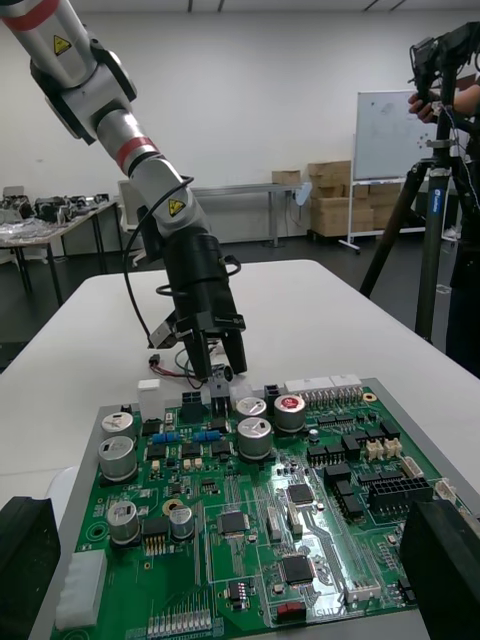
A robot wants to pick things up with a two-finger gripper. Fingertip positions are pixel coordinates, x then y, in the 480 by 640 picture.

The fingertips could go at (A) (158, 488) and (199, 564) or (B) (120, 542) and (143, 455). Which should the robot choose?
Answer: A

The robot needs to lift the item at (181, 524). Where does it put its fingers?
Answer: [[137, 587], [153, 482]]

